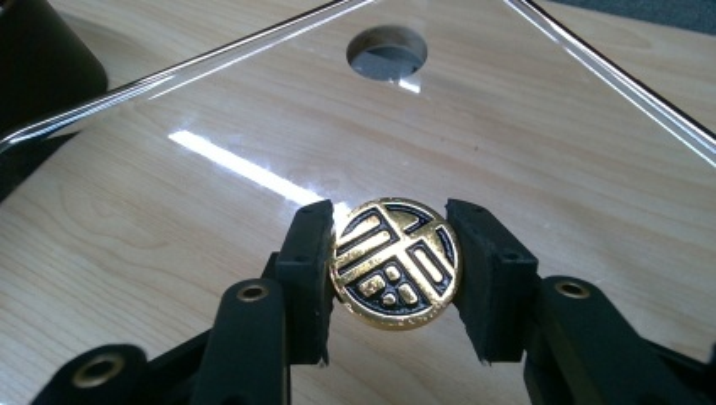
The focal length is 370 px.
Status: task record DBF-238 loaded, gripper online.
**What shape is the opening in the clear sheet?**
The opening is round.

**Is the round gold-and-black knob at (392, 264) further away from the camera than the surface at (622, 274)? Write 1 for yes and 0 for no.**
0

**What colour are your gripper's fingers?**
Black

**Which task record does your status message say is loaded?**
The loaded task record is DBF-238.

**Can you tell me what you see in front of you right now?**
I see my two gripper fingers holding a round gold-and-black object with a raised pattern, above a clear sheet with a hole in it on a light wood-grain surface.

